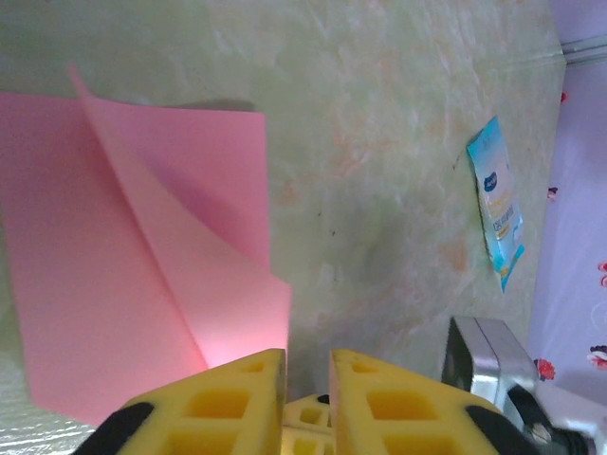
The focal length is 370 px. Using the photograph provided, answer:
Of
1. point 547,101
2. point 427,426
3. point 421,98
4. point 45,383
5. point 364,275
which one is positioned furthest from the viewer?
point 547,101

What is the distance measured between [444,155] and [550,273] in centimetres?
44.1

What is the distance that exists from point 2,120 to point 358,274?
19.1cm

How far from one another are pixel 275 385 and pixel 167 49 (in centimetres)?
12.7

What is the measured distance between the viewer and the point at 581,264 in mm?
589

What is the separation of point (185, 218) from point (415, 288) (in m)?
0.208

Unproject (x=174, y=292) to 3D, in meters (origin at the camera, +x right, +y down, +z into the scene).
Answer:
(-0.052, 0.026, 0.149)

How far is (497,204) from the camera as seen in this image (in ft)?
1.241

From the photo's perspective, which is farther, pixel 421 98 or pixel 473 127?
pixel 473 127

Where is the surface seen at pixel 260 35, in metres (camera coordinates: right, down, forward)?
(-0.020, -0.088, 0.170)

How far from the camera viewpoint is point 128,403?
0.065m

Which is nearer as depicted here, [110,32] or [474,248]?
[110,32]

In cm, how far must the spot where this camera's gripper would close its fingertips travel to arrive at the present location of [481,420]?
4.5

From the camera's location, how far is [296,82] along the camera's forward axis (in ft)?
0.616

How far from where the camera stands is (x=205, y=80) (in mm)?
151

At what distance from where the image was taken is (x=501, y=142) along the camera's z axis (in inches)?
15.81

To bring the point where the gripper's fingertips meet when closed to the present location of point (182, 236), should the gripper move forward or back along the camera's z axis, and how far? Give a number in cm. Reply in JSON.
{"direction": "forward", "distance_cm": 5.5}

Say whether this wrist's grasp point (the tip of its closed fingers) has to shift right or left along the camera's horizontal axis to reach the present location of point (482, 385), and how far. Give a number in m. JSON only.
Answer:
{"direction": "right", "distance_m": 0.065}

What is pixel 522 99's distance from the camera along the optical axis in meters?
0.463

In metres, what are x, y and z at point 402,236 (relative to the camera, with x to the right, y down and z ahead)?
(0.073, 0.007, 0.276)

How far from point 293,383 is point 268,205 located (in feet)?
0.326

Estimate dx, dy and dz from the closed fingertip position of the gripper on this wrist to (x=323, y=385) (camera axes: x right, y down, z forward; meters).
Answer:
(0.011, 0.065, 0.127)

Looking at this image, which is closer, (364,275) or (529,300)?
(364,275)

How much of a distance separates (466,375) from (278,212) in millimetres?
109

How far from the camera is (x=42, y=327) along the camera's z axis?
0.117 meters

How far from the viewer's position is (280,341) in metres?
0.193

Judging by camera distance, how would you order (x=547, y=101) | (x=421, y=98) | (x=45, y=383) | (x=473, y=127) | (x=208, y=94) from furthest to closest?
(x=547, y=101) > (x=473, y=127) > (x=421, y=98) > (x=208, y=94) > (x=45, y=383)
